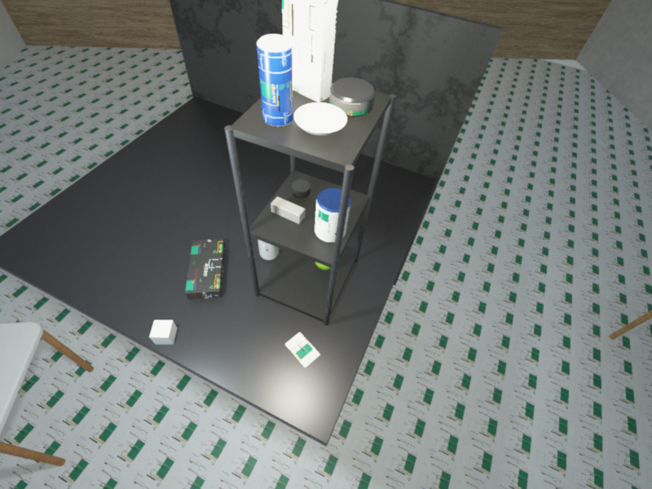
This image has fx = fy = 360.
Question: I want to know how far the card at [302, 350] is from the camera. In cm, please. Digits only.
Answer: 97.4

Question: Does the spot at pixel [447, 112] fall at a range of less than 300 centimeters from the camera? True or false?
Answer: True.

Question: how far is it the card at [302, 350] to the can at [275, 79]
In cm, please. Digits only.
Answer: 68.8

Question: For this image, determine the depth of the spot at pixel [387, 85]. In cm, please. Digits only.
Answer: 125.5

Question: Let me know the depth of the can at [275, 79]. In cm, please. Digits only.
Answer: 55.6

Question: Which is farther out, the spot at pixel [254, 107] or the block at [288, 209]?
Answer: block at [288, 209]

